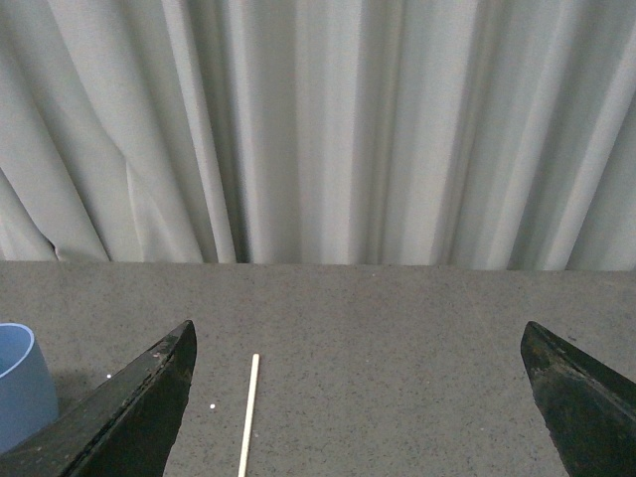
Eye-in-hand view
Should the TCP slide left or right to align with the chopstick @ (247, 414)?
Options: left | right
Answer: left
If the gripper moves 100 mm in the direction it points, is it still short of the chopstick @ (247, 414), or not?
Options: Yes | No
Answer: Yes
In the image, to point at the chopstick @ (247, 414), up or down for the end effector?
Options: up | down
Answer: down
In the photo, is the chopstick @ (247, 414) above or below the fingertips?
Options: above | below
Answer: below
